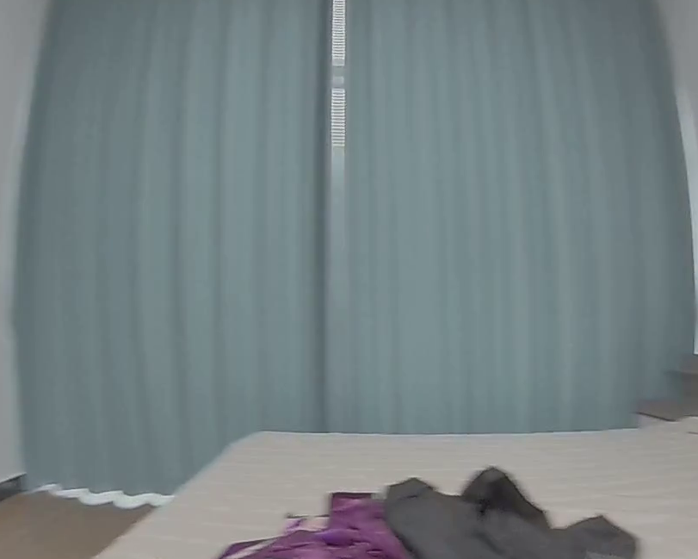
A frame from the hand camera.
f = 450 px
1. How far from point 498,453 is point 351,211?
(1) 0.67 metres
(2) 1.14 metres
2
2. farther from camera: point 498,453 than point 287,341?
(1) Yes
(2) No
2
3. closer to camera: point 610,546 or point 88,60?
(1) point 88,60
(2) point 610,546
2
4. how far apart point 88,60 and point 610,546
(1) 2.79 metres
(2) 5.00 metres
1
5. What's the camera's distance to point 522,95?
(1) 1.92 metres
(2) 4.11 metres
1
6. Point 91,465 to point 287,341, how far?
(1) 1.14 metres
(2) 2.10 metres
1
